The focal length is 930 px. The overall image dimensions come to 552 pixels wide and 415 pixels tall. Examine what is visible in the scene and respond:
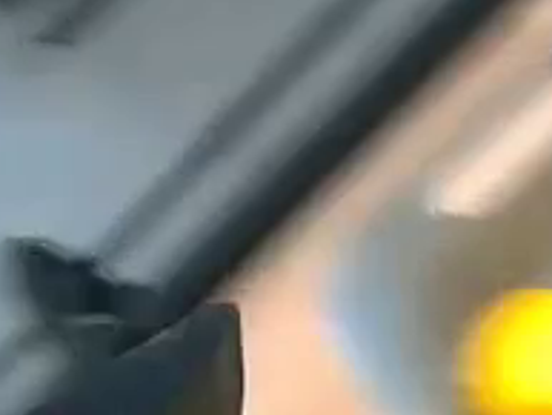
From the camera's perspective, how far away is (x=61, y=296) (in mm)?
428

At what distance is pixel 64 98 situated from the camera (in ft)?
7.938

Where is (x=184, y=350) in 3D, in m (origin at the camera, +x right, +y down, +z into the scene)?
(-0.009, 0.014, 0.093)

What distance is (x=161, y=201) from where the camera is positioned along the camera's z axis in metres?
1.963

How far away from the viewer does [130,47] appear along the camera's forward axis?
7.650ft

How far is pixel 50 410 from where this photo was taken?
8.0cm

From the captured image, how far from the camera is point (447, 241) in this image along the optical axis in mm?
274

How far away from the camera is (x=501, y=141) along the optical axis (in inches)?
10.90

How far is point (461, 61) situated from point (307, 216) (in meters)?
0.090

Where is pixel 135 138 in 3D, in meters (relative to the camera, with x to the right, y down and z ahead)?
(-0.308, -0.155, 2.127)

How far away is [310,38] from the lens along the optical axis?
189.7 cm

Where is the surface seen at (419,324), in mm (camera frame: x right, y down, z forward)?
(43, 35, 275)

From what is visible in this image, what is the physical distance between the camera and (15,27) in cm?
277.3

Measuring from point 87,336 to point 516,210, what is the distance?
210mm
